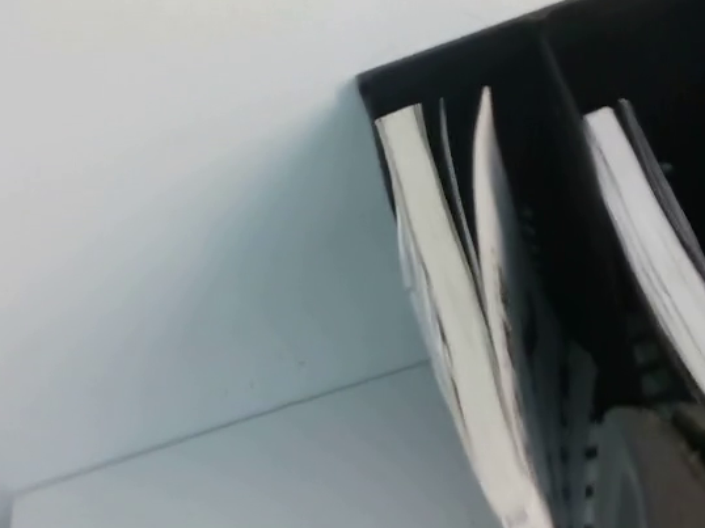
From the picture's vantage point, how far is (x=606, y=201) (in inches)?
11.84

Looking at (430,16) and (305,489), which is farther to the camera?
(305,489)

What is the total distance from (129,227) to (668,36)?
280mm

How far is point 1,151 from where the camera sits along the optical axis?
37.1cm

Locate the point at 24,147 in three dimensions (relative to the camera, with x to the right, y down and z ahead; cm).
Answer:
(-15.3, -5.4, 37.1)

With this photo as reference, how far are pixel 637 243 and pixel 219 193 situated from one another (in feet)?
0.708

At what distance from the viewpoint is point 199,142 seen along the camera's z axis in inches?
15.15

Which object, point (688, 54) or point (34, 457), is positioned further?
point (34, 457)

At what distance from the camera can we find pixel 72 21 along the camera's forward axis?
0.326m

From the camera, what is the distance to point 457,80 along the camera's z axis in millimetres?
359

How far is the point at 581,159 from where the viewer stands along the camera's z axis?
12.06 inches

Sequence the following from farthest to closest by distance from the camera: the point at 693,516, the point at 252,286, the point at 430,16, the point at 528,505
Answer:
the point at 252,286
the point at 430,16
the point at 528,505
the point at 693,516

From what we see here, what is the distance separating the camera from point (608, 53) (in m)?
0.358

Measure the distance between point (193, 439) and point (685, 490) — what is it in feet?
1.795

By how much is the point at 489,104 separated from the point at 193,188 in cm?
15.6

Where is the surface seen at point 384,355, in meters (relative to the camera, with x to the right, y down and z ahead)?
(0.023, 0.065, 0.561)

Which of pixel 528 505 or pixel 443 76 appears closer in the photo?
pixel 528 505

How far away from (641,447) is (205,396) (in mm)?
488

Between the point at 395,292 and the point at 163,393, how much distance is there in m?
0.177

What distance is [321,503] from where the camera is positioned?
54.7 cm

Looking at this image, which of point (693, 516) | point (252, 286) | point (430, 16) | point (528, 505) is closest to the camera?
point (693, 516)

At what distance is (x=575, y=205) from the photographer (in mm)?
322

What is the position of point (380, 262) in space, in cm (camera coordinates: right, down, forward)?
(1.7, -0.1, 48.1)
